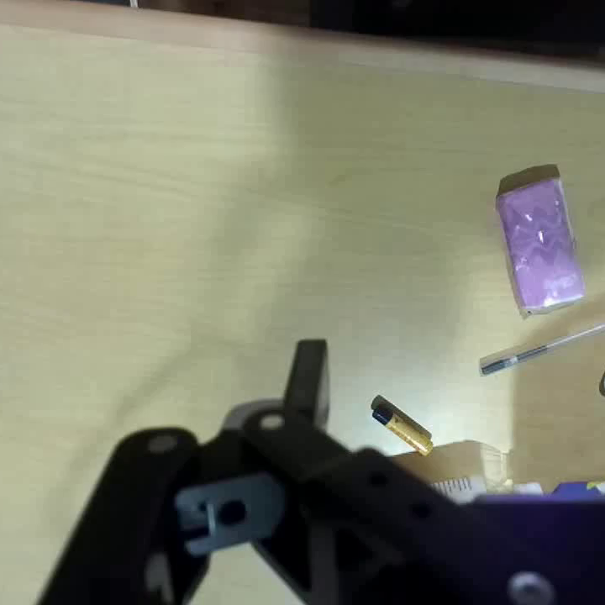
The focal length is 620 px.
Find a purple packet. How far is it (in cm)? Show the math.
Location: (541, 244)
Edges: (527, 185), (553, 308)
Span in the image = √((553 − 527)² + (308 − 185)²) = 126 px
Real span ≈ 11.4 cm
Depth = focal length × real span / span in the image = 620 × 11.4 / 126 = 56.1 cm
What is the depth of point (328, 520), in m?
0.093
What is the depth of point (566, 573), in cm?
7.3
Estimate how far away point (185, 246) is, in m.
0.561
